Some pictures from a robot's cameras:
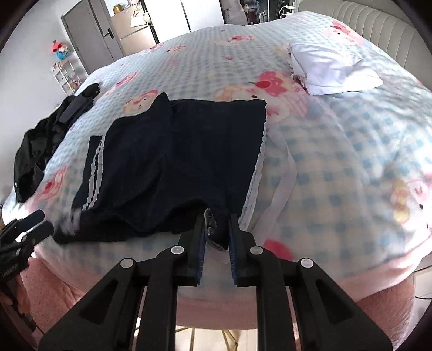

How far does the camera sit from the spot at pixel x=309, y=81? 23.8 cm, roughly.
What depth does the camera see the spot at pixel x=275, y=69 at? Its depth is about 33.1 cm.
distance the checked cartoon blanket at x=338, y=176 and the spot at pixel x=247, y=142 I get 12.1 cm.
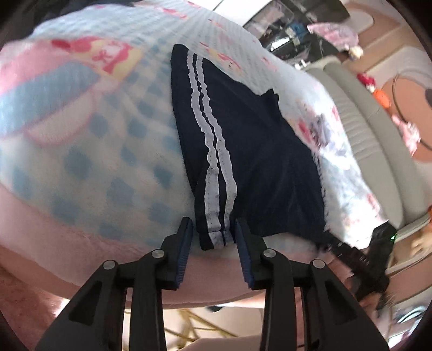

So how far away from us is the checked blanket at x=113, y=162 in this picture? 8.8 cm or so.
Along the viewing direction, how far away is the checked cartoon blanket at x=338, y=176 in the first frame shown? Its depth is about 15.0 cm.
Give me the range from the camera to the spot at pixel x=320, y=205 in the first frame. It's 14.3 cm away.
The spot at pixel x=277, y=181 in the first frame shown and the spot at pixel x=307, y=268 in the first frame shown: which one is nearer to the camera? The spot at pixel x=307, y=268 in the first frame shown, by the look of it.
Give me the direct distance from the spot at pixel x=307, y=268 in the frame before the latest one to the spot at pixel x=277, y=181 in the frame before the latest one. Estimated: 11.8 cm.
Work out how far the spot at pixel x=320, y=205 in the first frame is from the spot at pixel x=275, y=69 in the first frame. Straight line: 35.5 cm.
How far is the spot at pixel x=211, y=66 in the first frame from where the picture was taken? Estimated at 41.5 cm.
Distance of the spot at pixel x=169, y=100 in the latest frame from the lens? It's 14.0 cm away.
